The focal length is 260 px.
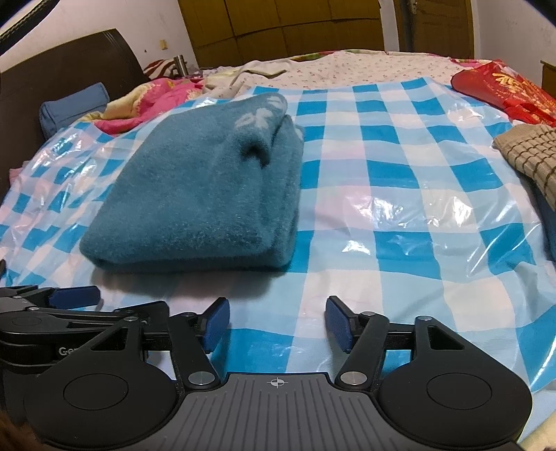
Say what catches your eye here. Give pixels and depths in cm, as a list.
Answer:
- blue-and-white checked plastic sheet (399, 180): 25.6 cm

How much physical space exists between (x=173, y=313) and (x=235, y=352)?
0.226 feet

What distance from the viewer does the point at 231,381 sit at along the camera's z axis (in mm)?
57

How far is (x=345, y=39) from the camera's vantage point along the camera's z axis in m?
1.596

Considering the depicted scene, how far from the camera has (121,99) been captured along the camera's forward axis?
69.7cm

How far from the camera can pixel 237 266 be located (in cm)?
19.9

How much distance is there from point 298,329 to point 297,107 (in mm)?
422

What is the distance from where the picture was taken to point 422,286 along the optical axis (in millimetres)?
171

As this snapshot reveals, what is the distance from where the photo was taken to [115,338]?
0.069 metres

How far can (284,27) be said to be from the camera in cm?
160.0

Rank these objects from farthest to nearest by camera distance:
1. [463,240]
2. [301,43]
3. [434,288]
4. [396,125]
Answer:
[301,43]
[396,125]
[463,240]
[434,288]

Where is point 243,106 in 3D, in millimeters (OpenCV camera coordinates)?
(-44, -171, 300)

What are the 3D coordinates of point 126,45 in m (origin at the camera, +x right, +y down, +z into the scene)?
(-0.895, -1.145, 1.006)

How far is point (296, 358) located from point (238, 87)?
0.683 m

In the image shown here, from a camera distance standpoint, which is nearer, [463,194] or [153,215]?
[153,215]

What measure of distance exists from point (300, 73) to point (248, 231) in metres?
0.608

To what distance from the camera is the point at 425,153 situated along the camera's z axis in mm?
285

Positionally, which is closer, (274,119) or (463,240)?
(463,240)
